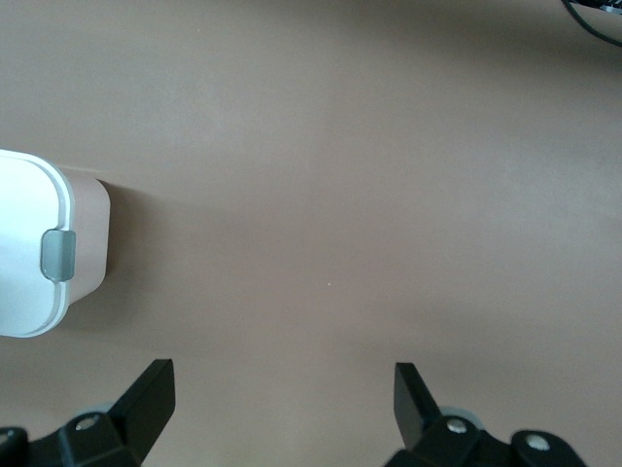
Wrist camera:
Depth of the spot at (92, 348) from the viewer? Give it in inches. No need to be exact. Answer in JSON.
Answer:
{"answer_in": 25}
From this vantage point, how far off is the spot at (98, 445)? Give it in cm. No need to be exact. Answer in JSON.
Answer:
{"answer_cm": 10}
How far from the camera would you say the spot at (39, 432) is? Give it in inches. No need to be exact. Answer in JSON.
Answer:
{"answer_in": 26}
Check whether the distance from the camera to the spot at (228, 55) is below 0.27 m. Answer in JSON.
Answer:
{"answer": false}
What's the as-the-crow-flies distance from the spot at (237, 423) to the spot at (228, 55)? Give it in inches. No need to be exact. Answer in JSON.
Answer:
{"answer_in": 24}
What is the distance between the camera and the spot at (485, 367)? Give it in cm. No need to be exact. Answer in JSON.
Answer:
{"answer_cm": 62}
